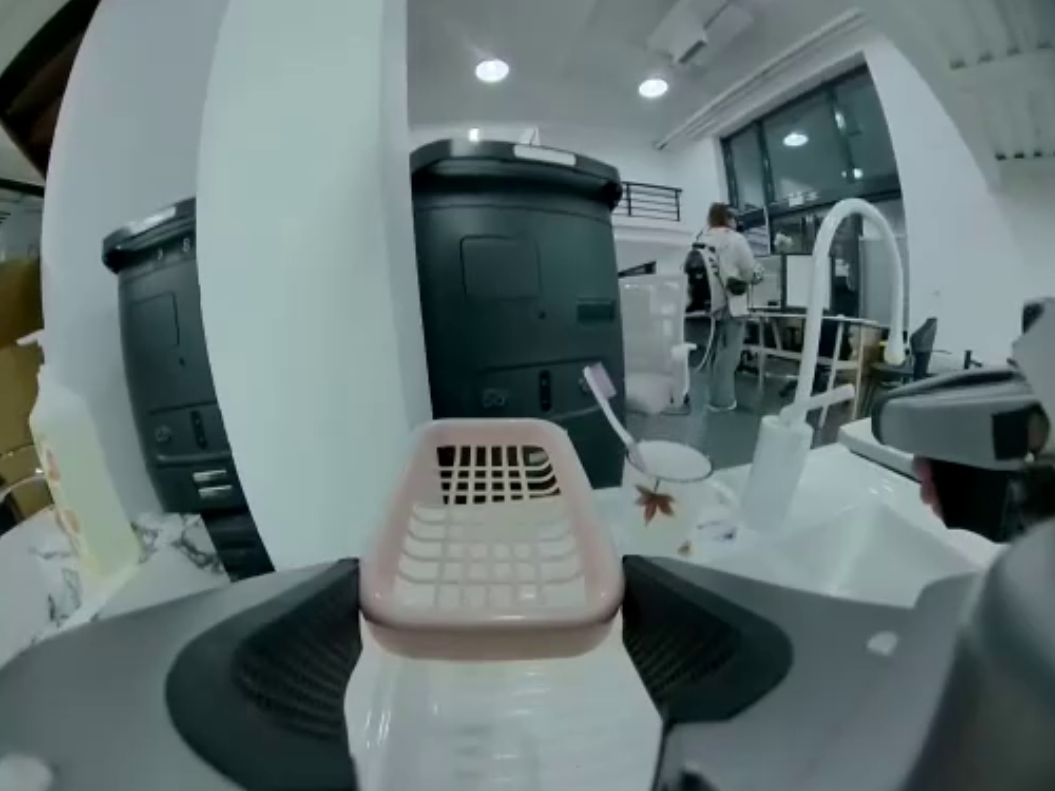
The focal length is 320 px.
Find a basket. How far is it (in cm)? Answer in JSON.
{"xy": [494, 574], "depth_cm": 8.6}
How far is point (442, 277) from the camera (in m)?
0.54
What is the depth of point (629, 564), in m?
0.08
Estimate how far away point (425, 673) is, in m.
0.18
